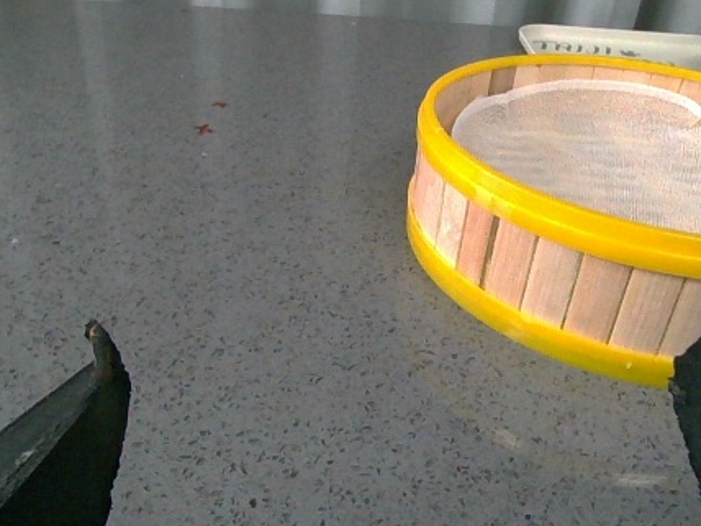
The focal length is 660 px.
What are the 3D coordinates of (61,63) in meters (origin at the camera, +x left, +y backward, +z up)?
(0.249, -0.549, 0.172)

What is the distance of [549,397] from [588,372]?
2.4 cm

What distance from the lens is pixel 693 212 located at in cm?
32.2

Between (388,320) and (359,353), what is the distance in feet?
0.083

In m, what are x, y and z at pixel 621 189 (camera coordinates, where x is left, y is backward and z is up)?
(-0.139, -0.336, 0.038)

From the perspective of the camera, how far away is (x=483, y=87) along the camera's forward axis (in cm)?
38.2

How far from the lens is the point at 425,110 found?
319 mm

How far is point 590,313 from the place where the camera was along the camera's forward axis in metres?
0.253

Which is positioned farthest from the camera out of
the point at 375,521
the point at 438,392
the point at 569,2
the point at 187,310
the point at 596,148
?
the point at 569,2

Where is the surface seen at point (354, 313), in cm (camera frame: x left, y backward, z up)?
(-0.2, -28.6, -2.2)

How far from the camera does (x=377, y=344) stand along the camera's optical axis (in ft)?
0.887

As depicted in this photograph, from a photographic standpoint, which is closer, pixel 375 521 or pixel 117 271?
pixel 375 521

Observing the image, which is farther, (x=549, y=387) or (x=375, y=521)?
(x=549, y=387)

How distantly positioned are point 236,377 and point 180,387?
2.1 centimetres

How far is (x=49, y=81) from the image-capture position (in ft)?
1.676

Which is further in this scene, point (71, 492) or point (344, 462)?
point (344, 462)

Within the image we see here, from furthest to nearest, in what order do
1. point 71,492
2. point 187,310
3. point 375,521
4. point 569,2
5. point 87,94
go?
point 569,2
point 87,94
point 187,310
point 375,521
point 71,492

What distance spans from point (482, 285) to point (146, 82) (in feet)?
1.185

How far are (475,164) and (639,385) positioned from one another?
10.8 cm

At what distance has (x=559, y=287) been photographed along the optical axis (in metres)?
0.255

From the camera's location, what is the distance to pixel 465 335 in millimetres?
279

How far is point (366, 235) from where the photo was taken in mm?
341

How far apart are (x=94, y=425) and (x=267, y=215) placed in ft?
0.887
